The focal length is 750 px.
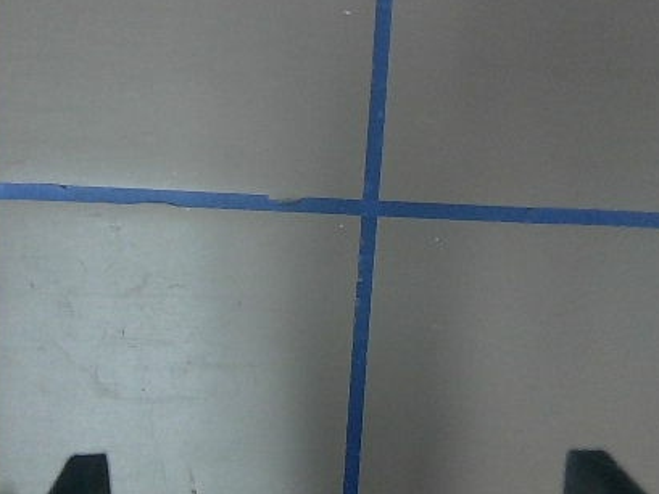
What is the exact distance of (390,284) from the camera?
0.47m

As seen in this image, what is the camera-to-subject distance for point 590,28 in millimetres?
470

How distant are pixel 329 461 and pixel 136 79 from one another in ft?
0.88

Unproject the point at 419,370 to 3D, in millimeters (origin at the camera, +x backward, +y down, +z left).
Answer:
(-483, 79, -57)

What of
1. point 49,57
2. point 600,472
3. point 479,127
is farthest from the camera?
point 479,127

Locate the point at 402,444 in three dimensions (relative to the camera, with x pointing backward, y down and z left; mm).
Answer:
(-487, 129, -47)

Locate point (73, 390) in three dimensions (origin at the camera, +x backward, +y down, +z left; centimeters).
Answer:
(-46.2, 9.0, 16.1)

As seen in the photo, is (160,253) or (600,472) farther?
(160,253)

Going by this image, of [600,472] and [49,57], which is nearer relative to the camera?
[600,472]

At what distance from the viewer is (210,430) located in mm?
473

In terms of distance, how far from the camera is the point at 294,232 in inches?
18.32

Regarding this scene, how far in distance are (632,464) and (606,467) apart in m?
0.41

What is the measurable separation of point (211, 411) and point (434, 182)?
0.20 m

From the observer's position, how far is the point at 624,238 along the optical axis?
487 mm

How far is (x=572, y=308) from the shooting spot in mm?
488

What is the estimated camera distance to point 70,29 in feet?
1.44

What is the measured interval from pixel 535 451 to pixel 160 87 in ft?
1.09

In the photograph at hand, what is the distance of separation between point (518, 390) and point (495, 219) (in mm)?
112

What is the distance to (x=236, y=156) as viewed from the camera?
1.499 ft

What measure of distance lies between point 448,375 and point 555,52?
20.9 cm

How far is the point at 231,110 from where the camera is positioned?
0.45m

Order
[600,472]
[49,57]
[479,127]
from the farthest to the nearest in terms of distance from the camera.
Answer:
[479,127] > [49,57] > [600,472]
